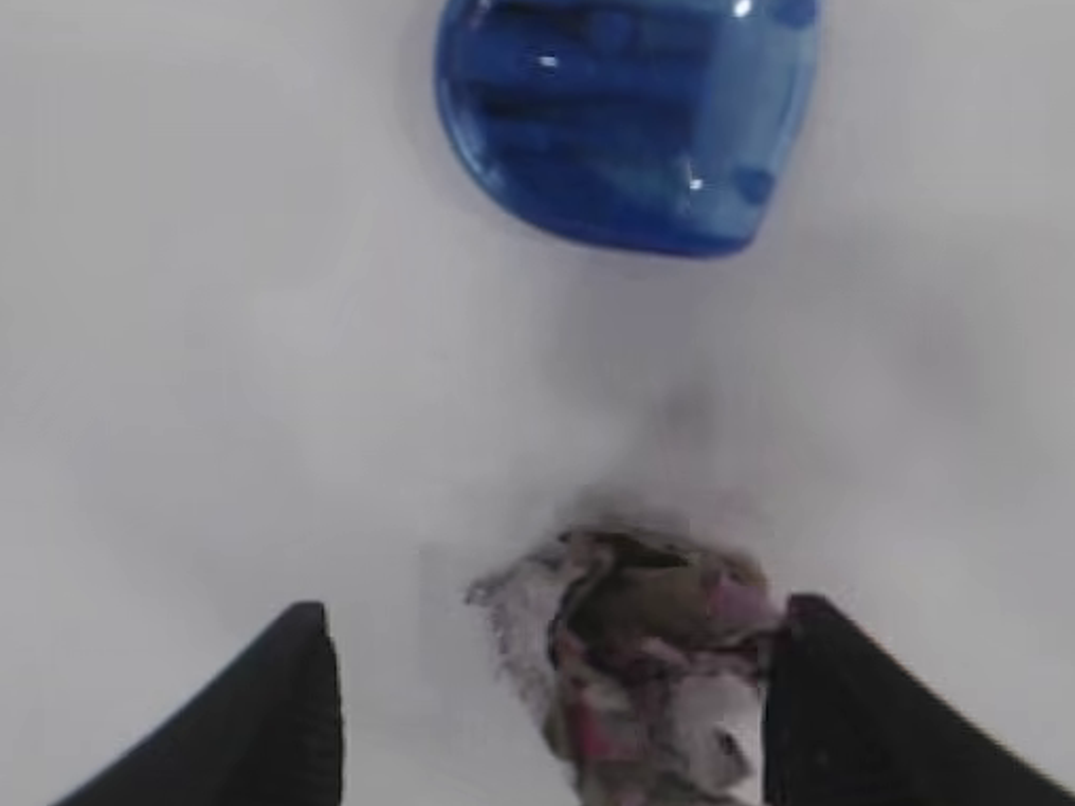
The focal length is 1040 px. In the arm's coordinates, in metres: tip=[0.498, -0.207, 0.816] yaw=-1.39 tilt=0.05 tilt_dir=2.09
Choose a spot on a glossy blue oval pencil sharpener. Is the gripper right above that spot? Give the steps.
Glossy blue oval pencil sharpener: pixel (627, 81)
Going straight down, the gripper lands at: (551, 572)
Offset right in the image ≈ 0.008 m
Offset up in the image ≈ 0.060 m
Image right, in the arm's axes = (cos(yaw), sin(yaw)) = (cos(-1.39), sin(-1.39)) = (0.180, -0.984)
Image up, in the arm's axes = (-sin(yaw), cos(yaw)) = (0.984, 0.180)
Move = offset right · image right + offset up · image up = 0.008 · (0.180, -0.984) + 0.060 · (0.984, 0.180) = (0.060, 0.003) m
New position = tip + move = (0.498, -0.207) + (0.060, 0.003) = (0.558, -0.204) m
Distance to move = √(0.060² + 0.003²) = 0.060 m
Lined up (within 0.02 m)? 0.060 ≥ 0.02, so no
